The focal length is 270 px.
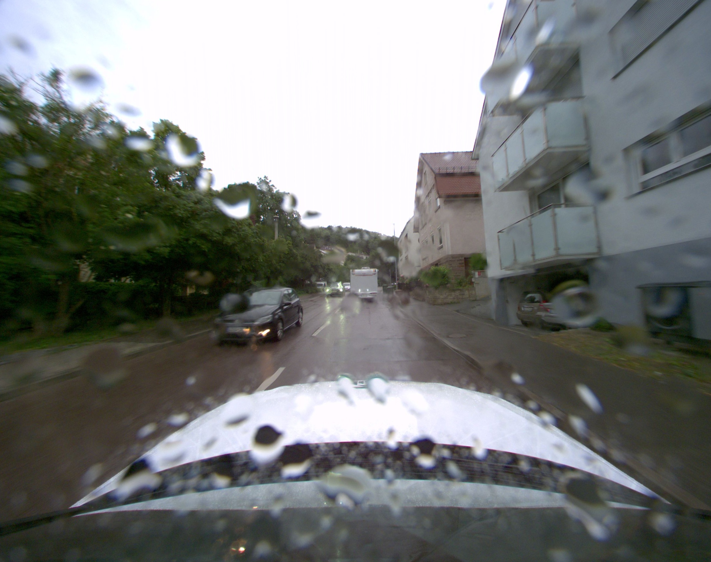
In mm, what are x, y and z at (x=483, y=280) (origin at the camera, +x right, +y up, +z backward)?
(6997, -73, -15143)

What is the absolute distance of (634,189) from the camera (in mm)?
5880

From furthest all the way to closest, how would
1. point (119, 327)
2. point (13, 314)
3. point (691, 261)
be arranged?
point (119, 327) → point (13, 314) → point (691, 261)

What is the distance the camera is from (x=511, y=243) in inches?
334

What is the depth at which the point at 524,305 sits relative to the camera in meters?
10.6

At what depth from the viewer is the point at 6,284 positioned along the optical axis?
8437mm

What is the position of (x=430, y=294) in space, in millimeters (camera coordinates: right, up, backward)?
(4152, -883, -15762)

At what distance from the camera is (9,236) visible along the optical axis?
581cm

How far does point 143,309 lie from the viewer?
11623 millimetres

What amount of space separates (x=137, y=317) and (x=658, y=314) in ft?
54.0

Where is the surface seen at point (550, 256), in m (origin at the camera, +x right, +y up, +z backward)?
(4.89, 0.59, -6.82)

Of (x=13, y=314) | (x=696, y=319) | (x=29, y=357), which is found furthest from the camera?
(x=13, y=314)

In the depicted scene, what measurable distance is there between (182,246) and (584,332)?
40.0 feet

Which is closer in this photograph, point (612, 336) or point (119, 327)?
point (612, 336)

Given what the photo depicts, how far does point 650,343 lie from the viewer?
5.01m

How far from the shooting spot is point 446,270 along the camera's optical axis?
51.4 ft

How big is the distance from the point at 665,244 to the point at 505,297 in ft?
23.3

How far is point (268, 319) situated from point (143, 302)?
8.16m

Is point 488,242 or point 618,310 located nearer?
point 618,310

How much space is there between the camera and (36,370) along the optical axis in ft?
16.0

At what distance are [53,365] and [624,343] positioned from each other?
1101cm

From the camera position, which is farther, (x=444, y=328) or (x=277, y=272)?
(x=277, y=272)

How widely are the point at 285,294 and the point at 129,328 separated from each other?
5.62 meters
